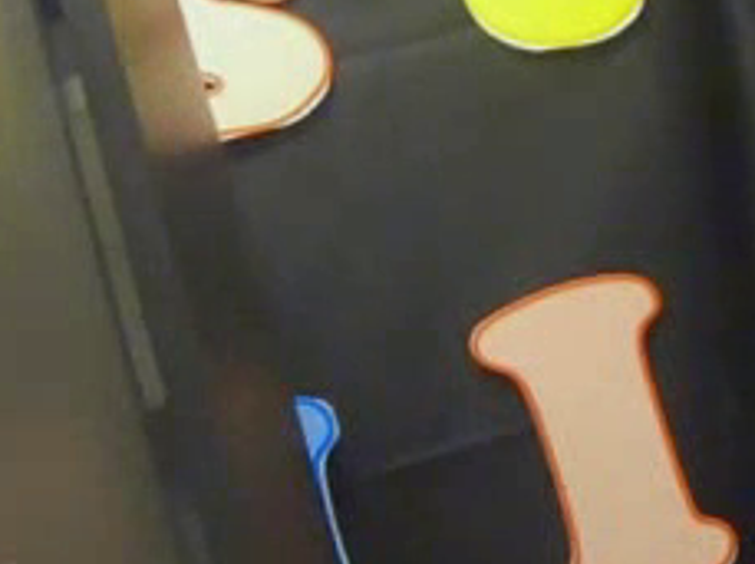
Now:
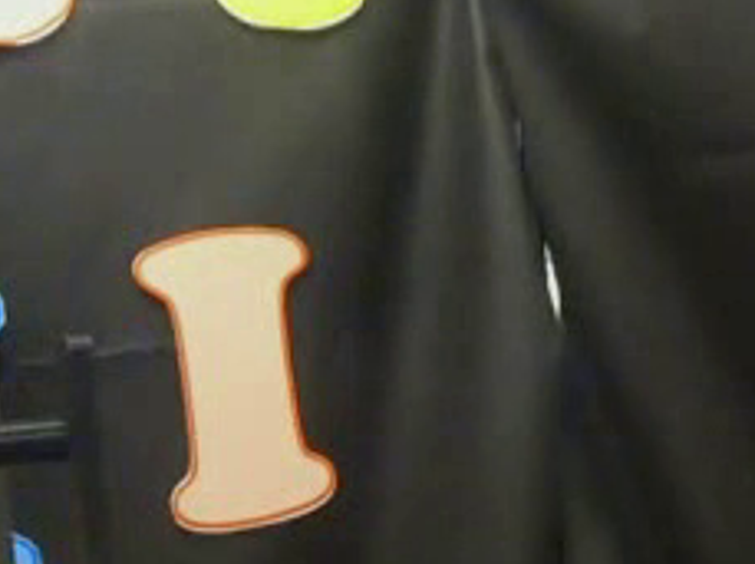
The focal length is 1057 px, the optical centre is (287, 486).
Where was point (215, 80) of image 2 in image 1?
[512, 120]
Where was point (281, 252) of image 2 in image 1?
[629, 298]
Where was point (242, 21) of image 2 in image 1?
[519, 49]
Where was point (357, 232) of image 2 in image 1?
[711, 259]
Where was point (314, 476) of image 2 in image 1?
[712, 542]
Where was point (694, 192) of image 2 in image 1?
out of view
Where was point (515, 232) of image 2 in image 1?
out of view
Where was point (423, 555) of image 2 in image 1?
out of view
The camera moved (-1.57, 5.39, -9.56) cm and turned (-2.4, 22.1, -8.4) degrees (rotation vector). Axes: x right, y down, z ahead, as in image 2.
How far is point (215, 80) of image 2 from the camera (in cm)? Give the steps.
In image 1: (512, 120)
Lens distortion: too large to triangulate
Estimated depth ≈ 95.6 cm
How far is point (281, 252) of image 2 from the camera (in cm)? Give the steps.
In image 1: (629, 298)
Lens distortion: too large to triangulate
Estimated depth ≈ 99.2 cm
